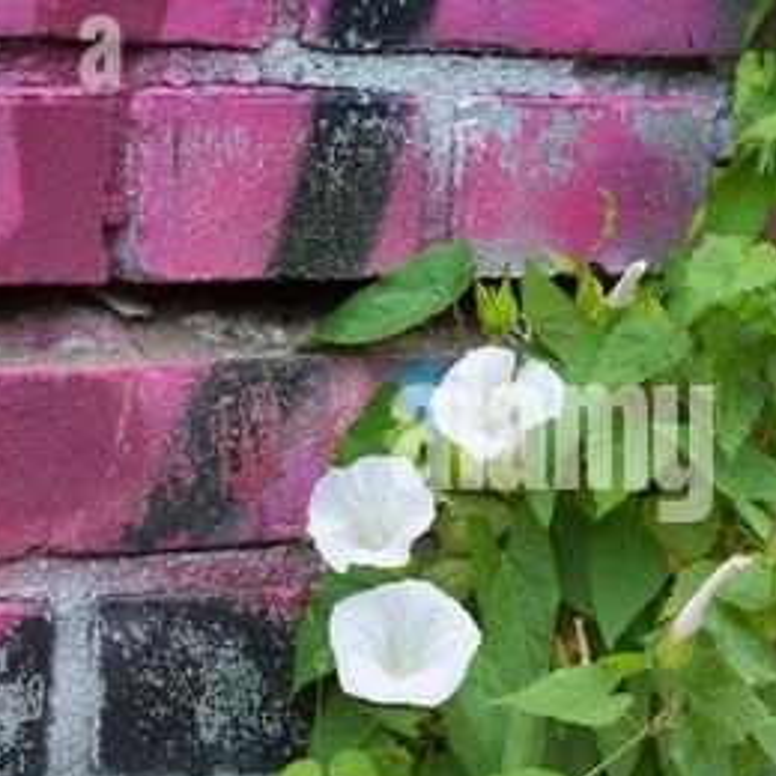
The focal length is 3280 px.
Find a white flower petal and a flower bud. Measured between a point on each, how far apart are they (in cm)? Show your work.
White flower petal: pixel (401, 643), depth ≈ 150.6 cm
Flower bud: pixel (696, 613), depth ≈ 146.6 cm
Offset in the image plane ≈ 13.5 cm
Depth offset = 150.6 − 146.6 = 4.0 cm
Straight-line distance = √(offset in the image plane² + depth offset²) = √(13.5² + 4.0²) = 14.1 cm
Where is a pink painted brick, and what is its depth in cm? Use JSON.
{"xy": [670, 180], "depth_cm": 160.1}
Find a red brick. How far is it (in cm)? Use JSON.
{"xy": [153, 455], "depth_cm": 154.9}
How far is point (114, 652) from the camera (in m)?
1.562
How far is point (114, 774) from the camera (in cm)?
157.5
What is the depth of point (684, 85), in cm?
160.4
